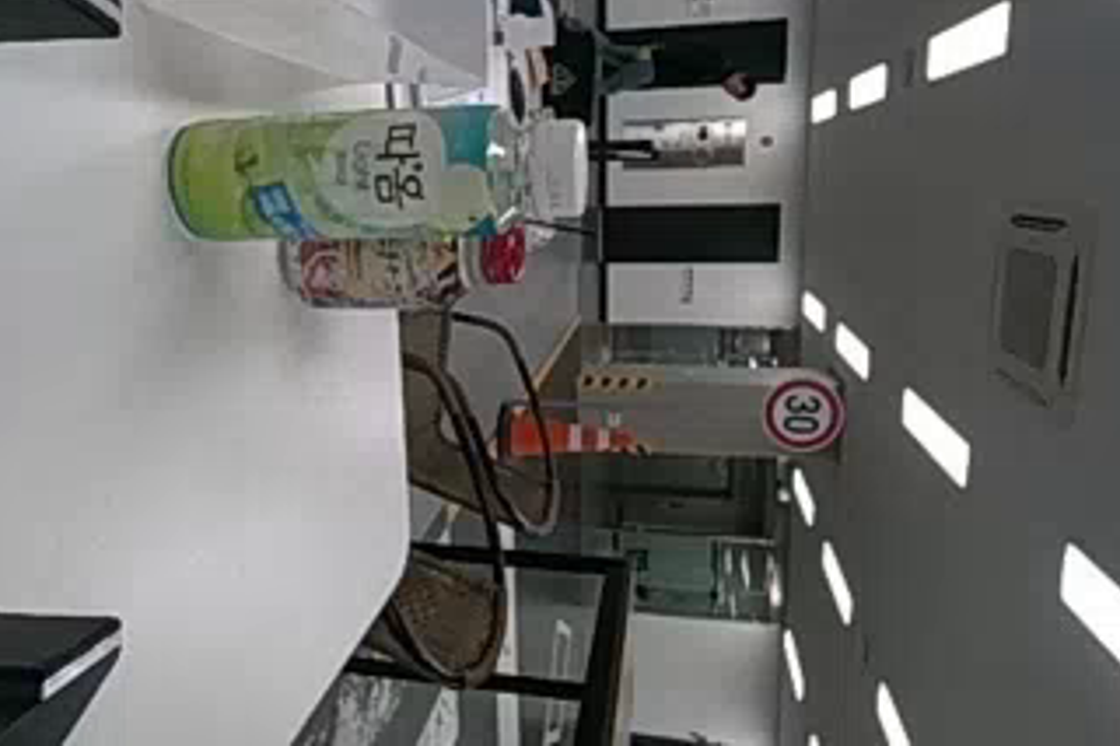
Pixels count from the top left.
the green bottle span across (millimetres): 52
